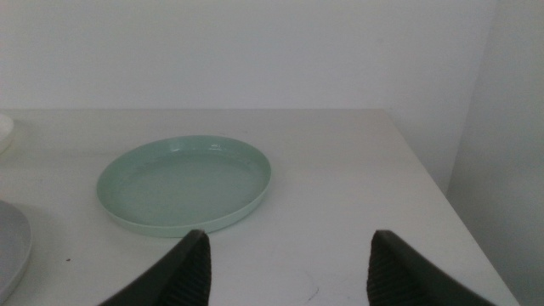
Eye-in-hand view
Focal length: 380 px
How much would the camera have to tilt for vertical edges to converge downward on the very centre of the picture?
61 deg
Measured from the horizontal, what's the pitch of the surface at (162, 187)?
1 deg
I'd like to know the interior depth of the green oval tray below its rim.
0.017 meters
